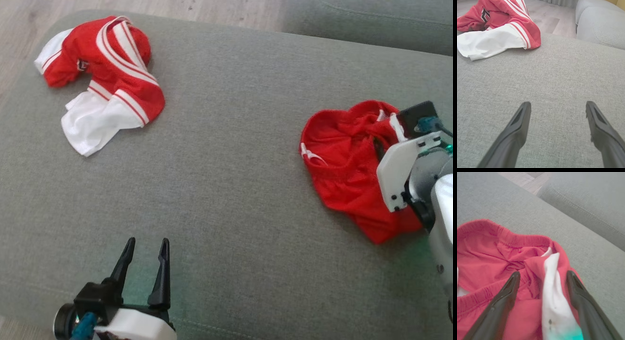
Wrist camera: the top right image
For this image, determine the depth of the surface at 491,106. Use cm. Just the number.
17.8
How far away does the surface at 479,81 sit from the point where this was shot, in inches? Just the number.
8.2
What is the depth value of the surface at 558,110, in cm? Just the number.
17.8
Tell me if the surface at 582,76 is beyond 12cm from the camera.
yep
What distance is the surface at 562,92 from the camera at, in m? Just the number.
0.204
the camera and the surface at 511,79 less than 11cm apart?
nope
